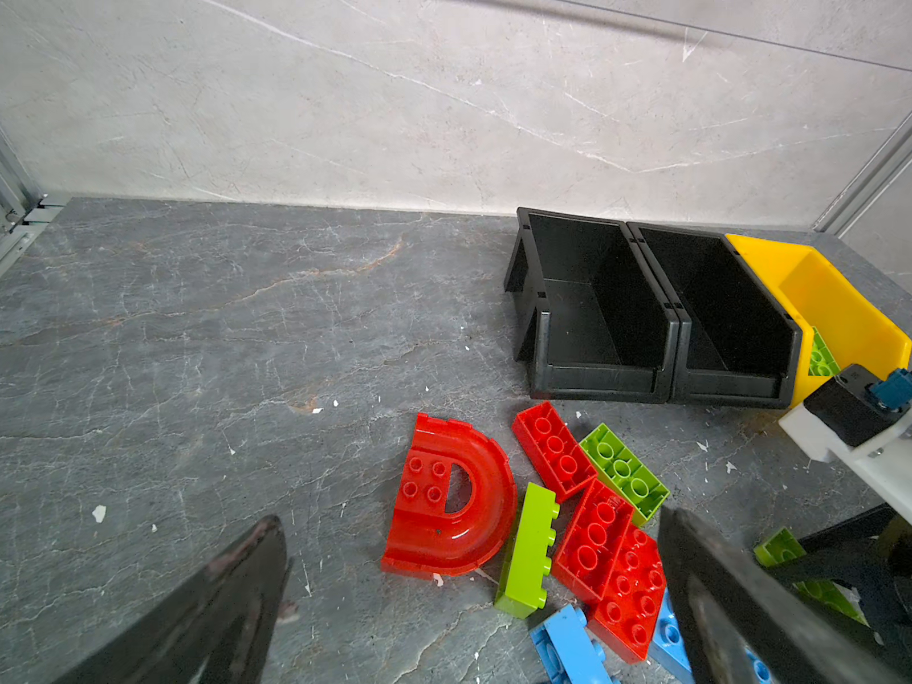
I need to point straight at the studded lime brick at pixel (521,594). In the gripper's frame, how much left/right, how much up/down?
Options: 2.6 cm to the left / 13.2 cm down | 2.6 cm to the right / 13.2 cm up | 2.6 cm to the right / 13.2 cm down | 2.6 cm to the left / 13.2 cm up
2.6 cm to the right / 13.2 cm down
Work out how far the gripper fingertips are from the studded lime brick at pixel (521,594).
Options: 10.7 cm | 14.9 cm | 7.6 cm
14.9 cm
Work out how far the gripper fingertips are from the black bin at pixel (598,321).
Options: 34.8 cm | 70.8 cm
34.8 cm
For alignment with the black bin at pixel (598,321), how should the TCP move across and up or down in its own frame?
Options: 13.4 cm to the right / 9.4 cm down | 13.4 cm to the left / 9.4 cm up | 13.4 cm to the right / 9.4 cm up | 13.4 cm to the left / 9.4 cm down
13.4 cm to the right / 9.4 cm down
